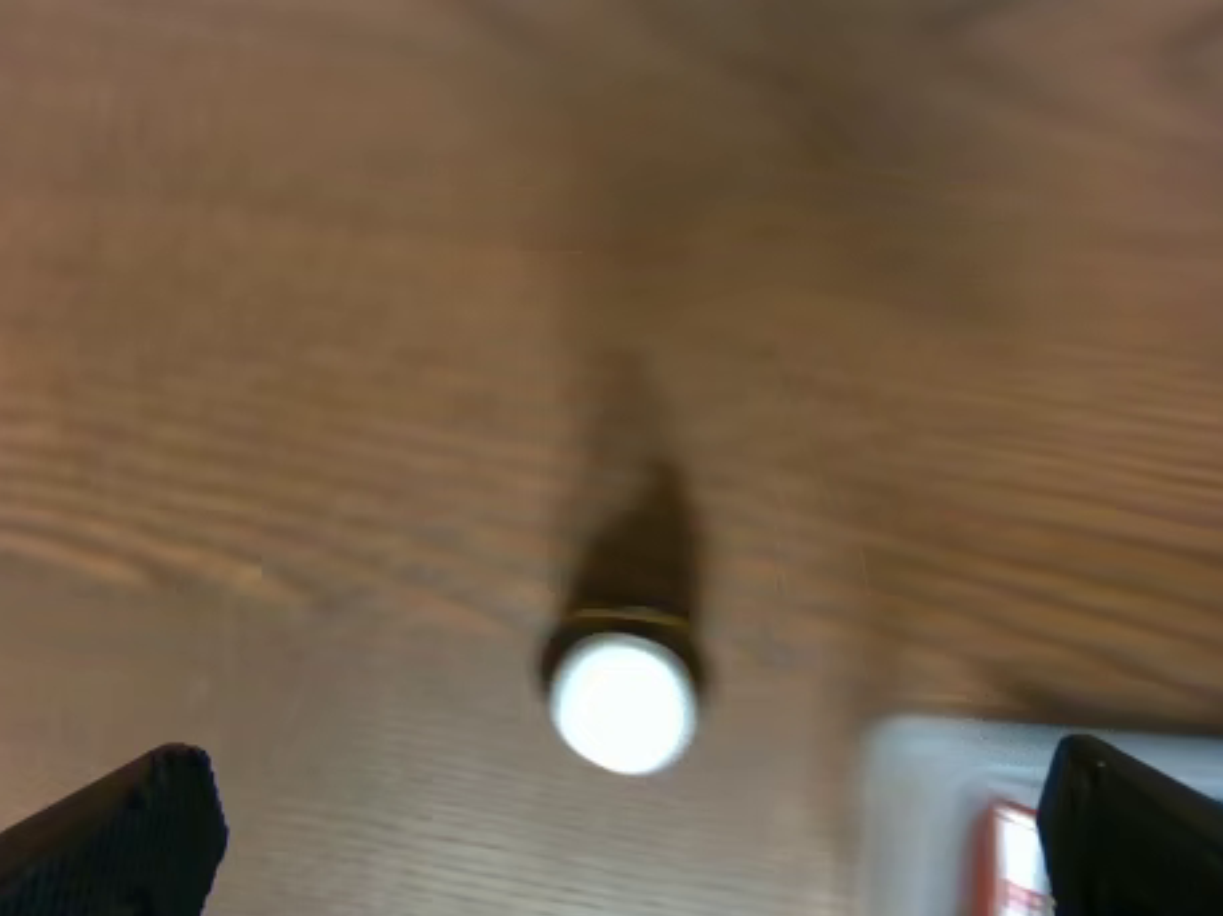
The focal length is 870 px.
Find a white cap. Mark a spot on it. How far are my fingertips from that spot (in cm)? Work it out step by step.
Where the fingertips would meet: pixel (601, 787), depth ≈ 9.5 cm
White cap: pixel (623, 695), depth ≈ 20.2 cm
Forward = object depth - fingertip depth = 20.2 - 9.5 = 10.7 cm
Right of the fingertips ≈ 0.4 cm
Down from the fingertips ≈ 1.6 cm
Straight-line distance = sqrt(forward^2 + right^2 + down^2) = sqrt(10.7^2 + 0.4^2 + 1.6^2) = 10.8 cm
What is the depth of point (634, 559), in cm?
31.6
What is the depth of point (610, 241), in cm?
32.4
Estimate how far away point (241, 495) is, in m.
0.32
